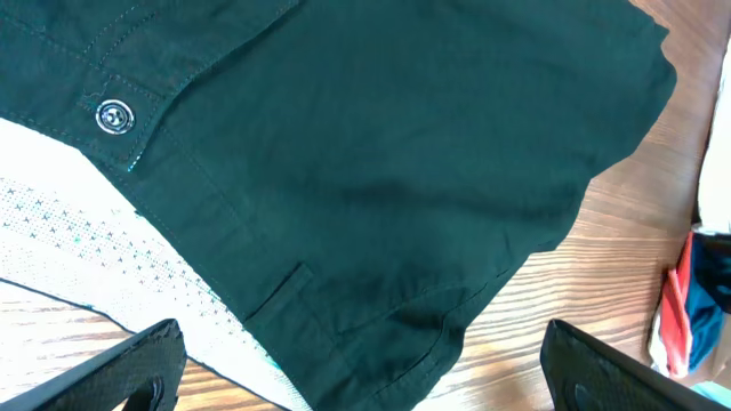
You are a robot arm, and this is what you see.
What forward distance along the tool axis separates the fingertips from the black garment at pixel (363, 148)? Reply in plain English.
The axial distance from the jaws to the black garment at pixel (363, 148) is 0.166 m.
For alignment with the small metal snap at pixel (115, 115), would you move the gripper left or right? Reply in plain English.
Compared with the jaws, the small metal snap at pixel (115, 115) is off to the left.
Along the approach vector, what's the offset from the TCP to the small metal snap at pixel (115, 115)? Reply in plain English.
The forward distance from the fingertips along the approach axis to the small metal snap at pixel (115, 115) is 0.105 m.
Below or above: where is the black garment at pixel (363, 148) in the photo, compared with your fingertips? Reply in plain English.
In the photo, the black garment at pixel (363, 148) is above the fingertips.
